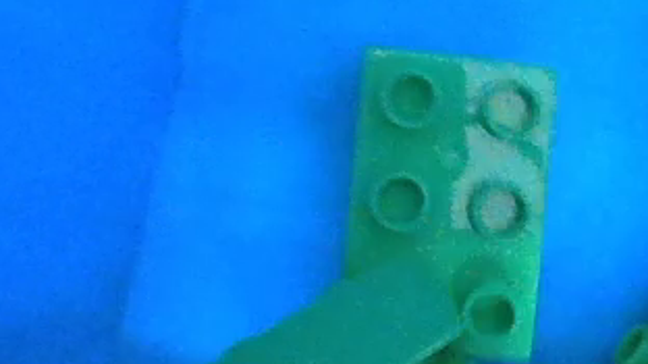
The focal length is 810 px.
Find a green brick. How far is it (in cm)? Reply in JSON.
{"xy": [453, 138], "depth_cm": 13.0}
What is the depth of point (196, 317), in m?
0.148
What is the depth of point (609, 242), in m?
0.150
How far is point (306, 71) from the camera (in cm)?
14.8
